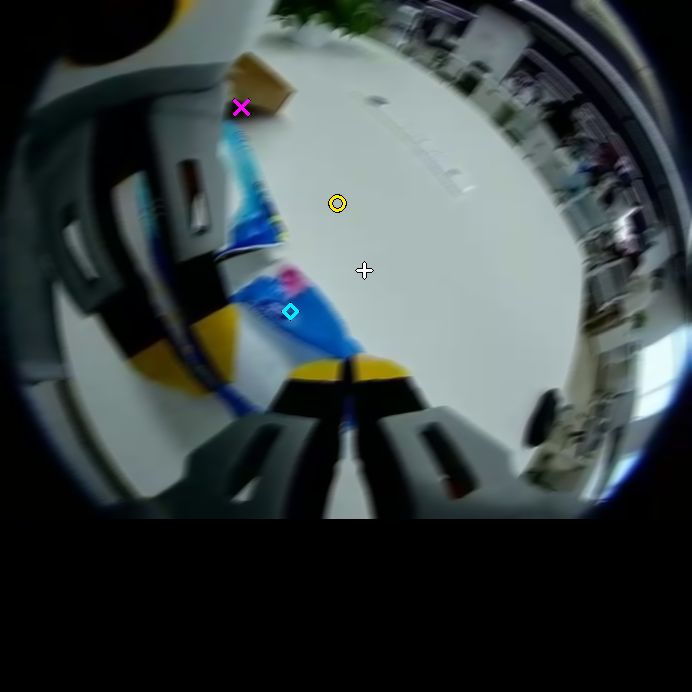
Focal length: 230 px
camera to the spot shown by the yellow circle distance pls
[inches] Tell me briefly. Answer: Somewhere near 9.3 inches.
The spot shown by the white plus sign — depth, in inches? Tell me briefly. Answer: Maybe 8.4 inches.
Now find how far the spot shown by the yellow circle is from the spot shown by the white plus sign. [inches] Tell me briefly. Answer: ~3.1 inches
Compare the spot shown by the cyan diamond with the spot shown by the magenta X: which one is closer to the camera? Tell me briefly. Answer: The spot shown by the cyan diamond is nearer.
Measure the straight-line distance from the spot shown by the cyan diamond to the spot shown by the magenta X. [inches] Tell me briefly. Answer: I get 12.8 inches.
